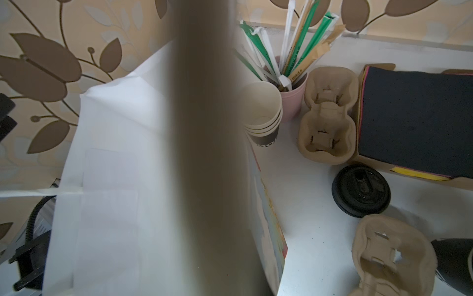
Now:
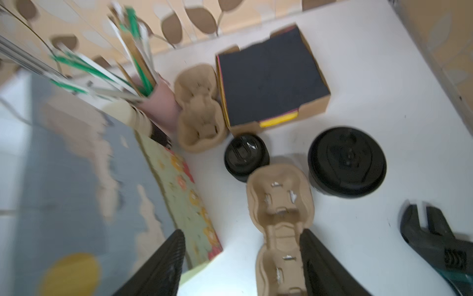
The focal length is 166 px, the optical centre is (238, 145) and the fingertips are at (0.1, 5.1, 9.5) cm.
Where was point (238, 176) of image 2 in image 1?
[345, 205]
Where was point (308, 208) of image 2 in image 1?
[424, 285]
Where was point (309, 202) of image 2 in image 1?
[429, 282]
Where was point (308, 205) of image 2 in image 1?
[426, 283]
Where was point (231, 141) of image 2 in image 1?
[350, 167]
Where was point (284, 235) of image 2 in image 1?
[386, 294]
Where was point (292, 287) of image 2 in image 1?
out of view
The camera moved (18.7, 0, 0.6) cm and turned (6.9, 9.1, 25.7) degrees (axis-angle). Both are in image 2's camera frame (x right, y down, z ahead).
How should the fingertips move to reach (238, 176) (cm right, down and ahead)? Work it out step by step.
Match in image 1: (345, 205)
Lens distortion: small
Corrected for the turn = (345, 205) rotated by (-6.9, -9.1, -25.7) degrees = (332, 176)
Parallax in x = 332 − 238 = 94 px
Pixels from centre = 332 − 238 = 94 px
Depth = (focal length × move right − pixels from centre × move ahead) ÷ parallax = (166 × 18.7 − 94 × 0.6) ÷ 94 = (3104.2 − 56.4) ÷ 94 = 3047.8 ÷ 94 = 32.4 cm
Right of the camera ≈ 0.0 cm
Down from the camera ≈ 5.5 cm
From the fingertips = (right, down, depth) − fingertips = (0.0, 5.5, 32.4) − (0.1, 5.1, 9.5) = (-0.1, 0.4, 22.9) cm
Would closing now pinch that exact spot? no
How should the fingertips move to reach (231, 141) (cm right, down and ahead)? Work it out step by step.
Match in image 1: (350, 167)
Lens distortion: small
Corrected for the turn = (350, 167) rotated by (-6.9, -9.1, -25.7) degrees = (319, 143)
Parallax in x = 319 − 231 = 88 px
Pixels from centre = 319 − 238 = 81 px
Depth = (focal length × move right − pixels from centre × move ahead) ÷ parallax = (166 × 18.7 − 81 × 0.6) ÷ 88 = (3104.2 − 48.6) ÷ 88 = 3055.6 ÷ 88 = 34.7 cm
Right of the camera = (x − centre x) × depth ÷ focal length = (231 − 238) × 34.7 ÷ 166 = -1.5 cm
Down from the camera = (y − centre y) × depth ÷ focal length = (141 − 145) × 34.7 ÷ 166 = -0.8 cm
From the fingertips = (right, down, depth) − fingertips = (-1.5, -0.8, 34.7) − (0.1, 5.1, 9.5) = (-1.6, -5.9, 25.2) cm
Would closing now pinch that exact spot? no
